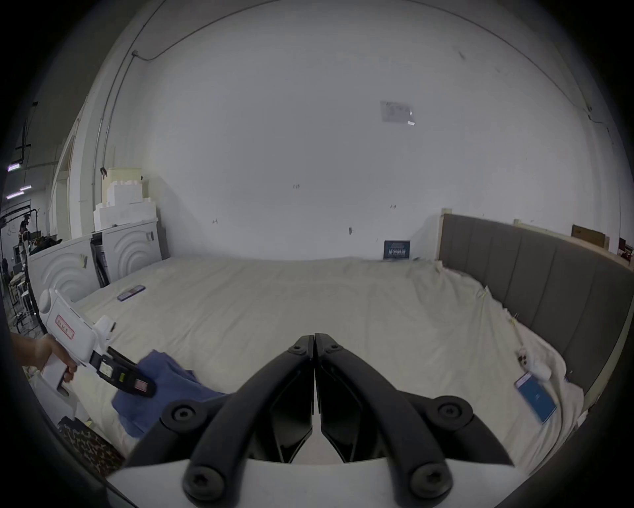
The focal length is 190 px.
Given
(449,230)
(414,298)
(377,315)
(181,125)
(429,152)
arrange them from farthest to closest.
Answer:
1. (181,125)
2. (429,152)
3. (449,230)
4. (414,298)
5. (377,315)

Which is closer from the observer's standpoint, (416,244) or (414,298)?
(414,298)

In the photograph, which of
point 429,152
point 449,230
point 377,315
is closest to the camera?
point 377,315

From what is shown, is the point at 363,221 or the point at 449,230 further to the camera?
the point at 363,221

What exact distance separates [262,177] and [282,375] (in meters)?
1.267

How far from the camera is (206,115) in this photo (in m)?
1.041

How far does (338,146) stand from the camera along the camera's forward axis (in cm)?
104.0

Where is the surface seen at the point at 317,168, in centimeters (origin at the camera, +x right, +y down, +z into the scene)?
(-0.3, -53.8, 109.3)

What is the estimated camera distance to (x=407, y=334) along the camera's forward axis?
44.4 centimetres

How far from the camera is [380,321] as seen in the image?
0.516 metres

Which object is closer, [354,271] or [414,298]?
[414,298]

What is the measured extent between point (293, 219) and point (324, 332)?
2.788 ft

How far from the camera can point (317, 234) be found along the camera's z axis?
1.202 m

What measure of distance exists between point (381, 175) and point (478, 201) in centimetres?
77.2

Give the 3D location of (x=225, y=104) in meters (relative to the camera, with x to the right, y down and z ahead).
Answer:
(-0.702, -1.137, 1.008)

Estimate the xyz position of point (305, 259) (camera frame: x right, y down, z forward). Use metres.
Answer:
(-0.082, 0.031, 1.252)

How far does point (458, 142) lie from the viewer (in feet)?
2.969

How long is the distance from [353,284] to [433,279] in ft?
1.242

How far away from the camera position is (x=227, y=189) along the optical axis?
1.192m

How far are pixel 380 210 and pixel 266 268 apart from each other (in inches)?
30.39

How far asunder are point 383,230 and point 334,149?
0.594 meters

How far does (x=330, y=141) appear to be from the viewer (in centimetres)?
103.7

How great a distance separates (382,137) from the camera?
98.9 centimetres
